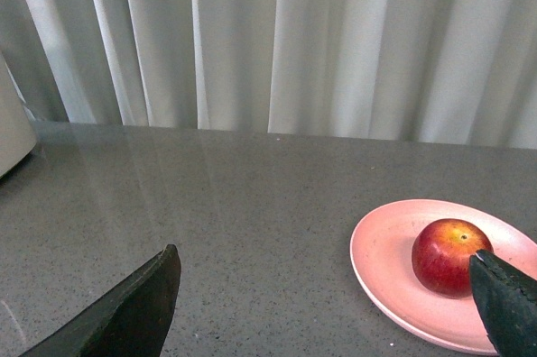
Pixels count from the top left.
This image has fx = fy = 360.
To put the plate at (410, 307) dead centre, is aiming the camera a bit more to the right the correct fix? yes
If the goal is to get the apple at (444, 246) nearer the photo's vertical midline, should I tap its left or right side? right
